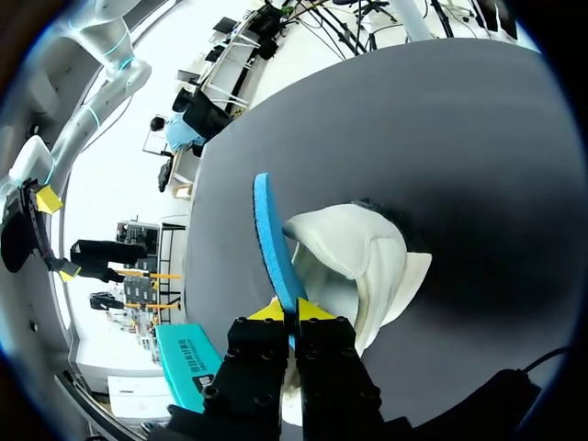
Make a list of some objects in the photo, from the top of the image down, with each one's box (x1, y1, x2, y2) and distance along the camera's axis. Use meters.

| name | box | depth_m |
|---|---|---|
| computer monitor | [176, 70, 201, 85] | 1.868 |
| black office chair | [183, 89, 232, 142] | 1.689 |
| black metal rack | [157, 222, 186, 324] | 2.572 |

